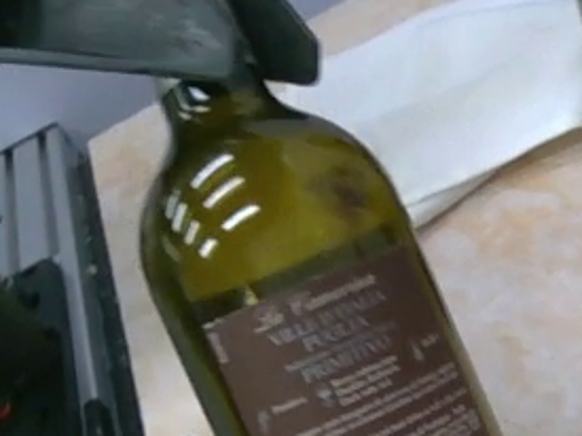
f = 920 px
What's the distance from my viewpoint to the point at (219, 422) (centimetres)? 24.1
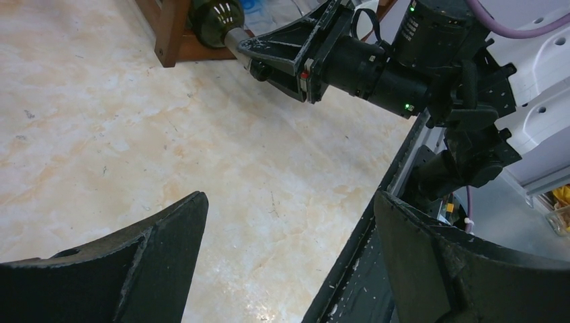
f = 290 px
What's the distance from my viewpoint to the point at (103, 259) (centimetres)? 6.9
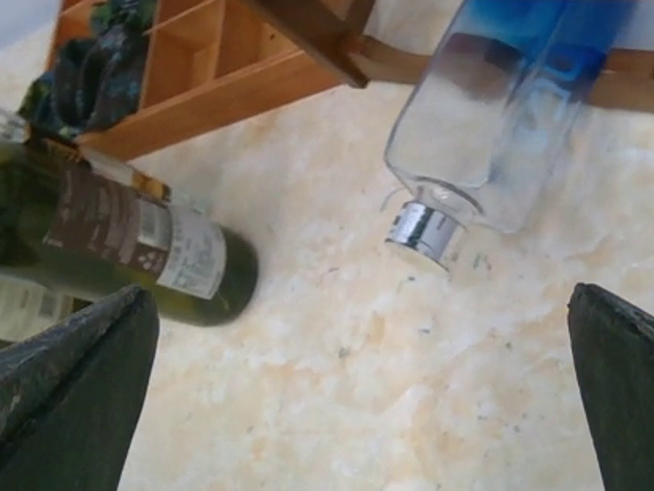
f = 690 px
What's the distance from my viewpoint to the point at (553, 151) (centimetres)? 32.5
